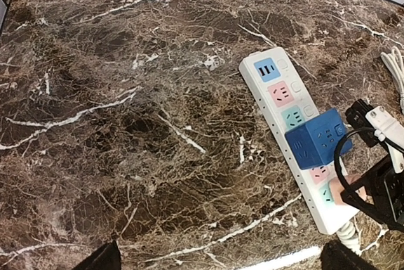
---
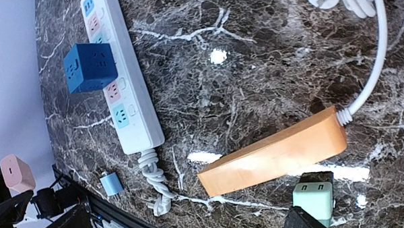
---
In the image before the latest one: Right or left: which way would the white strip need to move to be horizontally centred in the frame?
left
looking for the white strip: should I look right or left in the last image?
left
